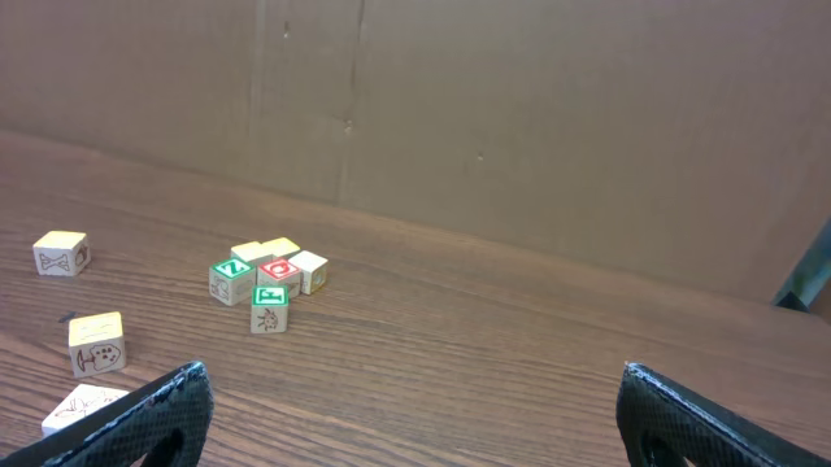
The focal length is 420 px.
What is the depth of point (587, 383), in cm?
38.9
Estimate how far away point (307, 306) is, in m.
0.42
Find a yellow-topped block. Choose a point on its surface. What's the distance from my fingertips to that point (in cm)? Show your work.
Where the fingertips would meet: at (410, 386), depth: about 9.5 cm
Yellow-topped block: at (98, 340), depth: about 28.9 cm
Ahead = object depth - fingertip depth = 28.9 - 9.5 = 19.4 cm
Right of the fingertips: about -21.7 cm
Down from the fingertips: about 4.1 cm
Total distance = sqrt(ahead^2 + right^2 + down^2) = sqrt(19.4^2 + (-21.7)^2 + 4.1^2) = 29.4 cm
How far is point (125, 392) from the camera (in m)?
0.27
